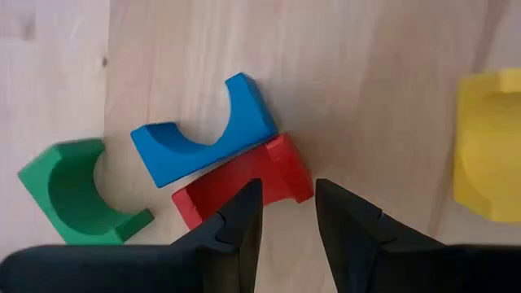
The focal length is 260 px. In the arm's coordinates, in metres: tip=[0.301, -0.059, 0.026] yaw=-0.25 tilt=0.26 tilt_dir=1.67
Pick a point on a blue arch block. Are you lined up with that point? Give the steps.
Blue arch block: pixel (247, 119)
Going straight down, the gripper lands at: (286, 192)
Error right in the image ≈ -0.016 m
Error up in the image ≈ 0.032 m
Image right, in the arm's axes = (cos(yaw), sin(yaw)) = (cos(-0.25), sin(-0.25)) = (0.969, -0.247)
Image up, in the arm's axes = (-sin(yaw), cos(yaw)) = (0.247, 0.969)
Move = error right · image right + error up · image up = -0.016 · (0.969, -0.247) + 0.032 · (0.247, 0.969) = (-0.008, 0.035) m
Goal = tip + move = (0.301, -0.059) + (-0.008, 0.035) = (0.293, -0.024) m
Length of the move = √((-0.008)² + 0.035²) = 0.036 m
Lined up (within 0.02 m)? 0.036 ≥ 0.02, so no
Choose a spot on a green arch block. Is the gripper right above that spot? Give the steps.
Green arch block: pixel (70, 191)
Going straight down, the gripper lands at: (286, 192)
Error right in the image ≈ -0.117 m
Error up in the image ≈ -0.007 m
Image right, in the arm's axes = (cos(yaw), sin(yaw)) = (cos(-0.25), sin(-0.25)) = (0.969, -0.247)
Image up, in the arm's axes = (-sin(yaw), cos(yaw)) = (0.247, 0.969)
Move = error right · image right + error up · image up = -0.117 · (0.969, -0.247) + (-0.007) · (0.247, 0.969) = (-0.115, 0.022) m
Goal = tip + move = (0.301, -0.059) + (-0.115, 0.022) = (0.186, -0.037) m
Length of the move = √((-0.115)² + 0.022²) = 0.117 m
Lined up (within 0.02 m)? 0.117 ≥ 0.02, so no
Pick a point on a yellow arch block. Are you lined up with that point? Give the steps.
Yellow arch block: pixel (488, 155)
Going straight down, the gripper lands at: (286, 192)
Error right in the image ≈ 0.087 m
Error up in the image ≈ 0.017 m
Image right, in the arm's axes = (cos(yaw), sin(yaw)) = (cos(-0.25), sin(-0.25)) = (0.969, -0.247)
Image up, in the arm's axes = (-sin(yaw), cos(yaw)) = (0.247, 0.969)
Move = error right · image right + error up · image up = 0.087 · (0.969, -0.247) + 0.017 · (0.247, 0.969) = (0.089, -0.005) m
Goal = tip + move = (0.301, -0.059) + (0.089, -0.005) = (0.390, -0.064) m
Length of the move = √(0.089² + (-0.005)²) = 0.089 m
Lined up (within 0.02 m)? 0.089 ≥ 0.02, so no
